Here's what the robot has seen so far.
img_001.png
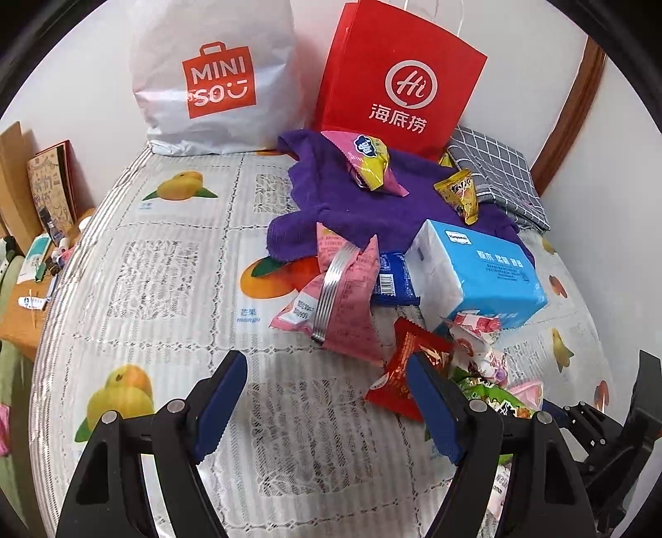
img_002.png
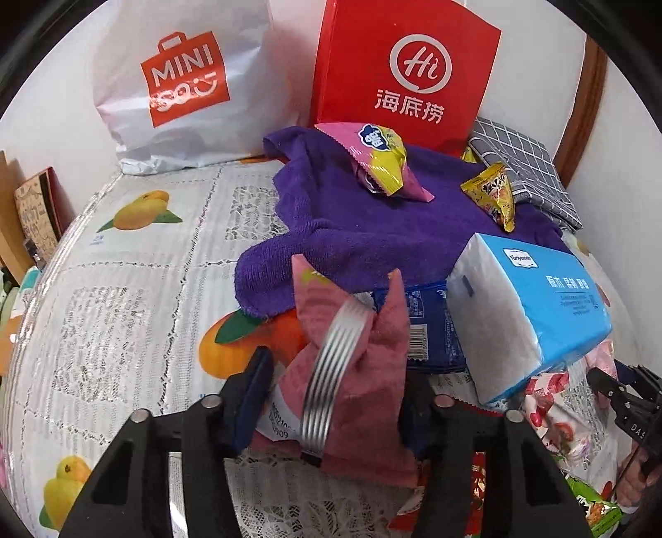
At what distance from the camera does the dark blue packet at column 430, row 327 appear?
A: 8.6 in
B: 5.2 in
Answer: B
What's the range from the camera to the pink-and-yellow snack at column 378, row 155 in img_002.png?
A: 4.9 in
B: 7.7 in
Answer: B
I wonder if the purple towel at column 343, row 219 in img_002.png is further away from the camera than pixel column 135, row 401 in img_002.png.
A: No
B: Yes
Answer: B
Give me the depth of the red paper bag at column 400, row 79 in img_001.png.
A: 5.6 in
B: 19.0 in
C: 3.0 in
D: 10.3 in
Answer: D
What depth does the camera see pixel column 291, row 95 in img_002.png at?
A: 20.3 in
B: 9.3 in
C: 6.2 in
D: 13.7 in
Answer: B
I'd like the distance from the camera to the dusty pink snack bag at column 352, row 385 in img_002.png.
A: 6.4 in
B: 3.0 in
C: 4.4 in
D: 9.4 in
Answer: B
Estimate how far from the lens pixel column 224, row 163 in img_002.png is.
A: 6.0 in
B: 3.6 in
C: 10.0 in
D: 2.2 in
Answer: C
